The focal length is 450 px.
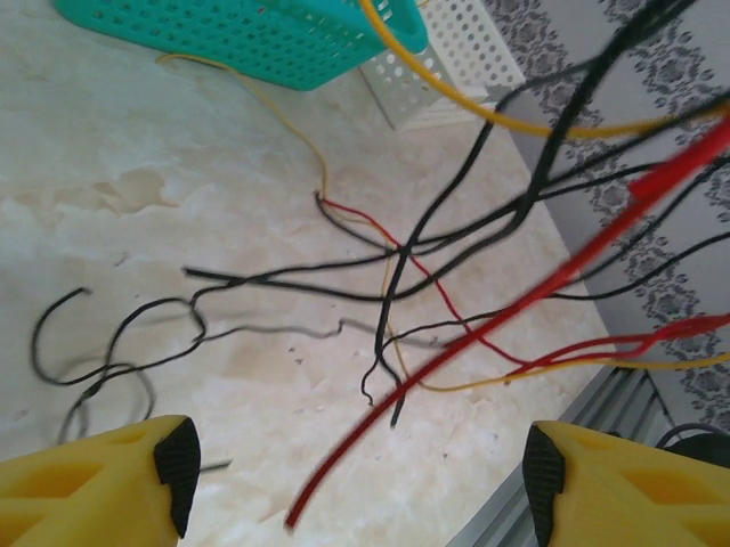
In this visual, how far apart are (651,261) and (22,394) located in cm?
74.5

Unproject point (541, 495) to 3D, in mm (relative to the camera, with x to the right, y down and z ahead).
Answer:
(36, 43, 87)

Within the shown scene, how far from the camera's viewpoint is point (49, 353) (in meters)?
0.20

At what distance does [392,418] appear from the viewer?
1.026 ft

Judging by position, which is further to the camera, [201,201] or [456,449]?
[456,449]

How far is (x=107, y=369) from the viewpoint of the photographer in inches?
8.26

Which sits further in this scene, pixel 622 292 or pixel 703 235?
pixel 622 292

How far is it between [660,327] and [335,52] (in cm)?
62.1

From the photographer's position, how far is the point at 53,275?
0.21 meters

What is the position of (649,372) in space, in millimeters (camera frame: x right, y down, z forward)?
(448, 145, 681)

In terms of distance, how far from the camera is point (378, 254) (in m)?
0.37

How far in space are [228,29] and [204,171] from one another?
0.299 feet

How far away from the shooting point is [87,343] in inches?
8.21

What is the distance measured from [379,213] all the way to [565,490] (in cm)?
33.0

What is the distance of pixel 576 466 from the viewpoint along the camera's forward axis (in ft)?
0.24

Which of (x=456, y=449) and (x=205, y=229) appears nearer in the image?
(x=205, y=229)

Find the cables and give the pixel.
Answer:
(443, 293)

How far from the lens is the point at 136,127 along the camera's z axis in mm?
269
